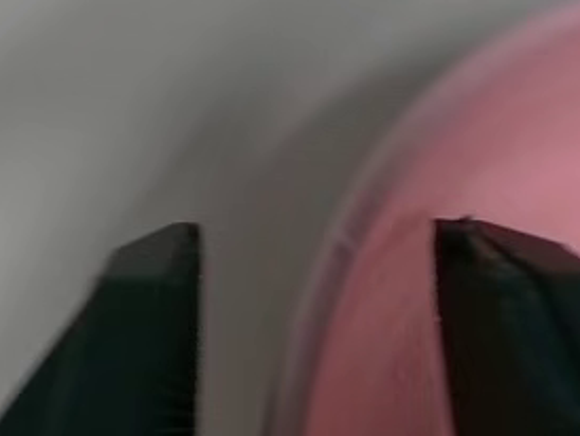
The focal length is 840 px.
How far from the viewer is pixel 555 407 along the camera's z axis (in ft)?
0.218

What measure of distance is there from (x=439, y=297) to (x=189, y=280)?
27 mm

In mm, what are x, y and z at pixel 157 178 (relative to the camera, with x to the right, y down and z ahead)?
(-23, -7, 142)

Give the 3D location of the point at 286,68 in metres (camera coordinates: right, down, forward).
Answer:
(-0.001, -0.028, 0.157)

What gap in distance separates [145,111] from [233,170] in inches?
0.74

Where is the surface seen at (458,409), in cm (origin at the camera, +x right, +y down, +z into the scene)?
(1.7, 1.9, 8.7)

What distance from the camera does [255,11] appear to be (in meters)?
0.159

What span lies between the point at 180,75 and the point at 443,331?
8.0cm

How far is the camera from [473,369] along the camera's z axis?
8.2cm

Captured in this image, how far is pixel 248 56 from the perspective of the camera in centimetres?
15.5

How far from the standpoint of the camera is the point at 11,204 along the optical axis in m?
0.134

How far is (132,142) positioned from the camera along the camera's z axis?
0.143 m

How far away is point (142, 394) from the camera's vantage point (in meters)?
0.068

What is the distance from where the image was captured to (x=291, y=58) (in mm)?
158

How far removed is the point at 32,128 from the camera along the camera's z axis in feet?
0.455
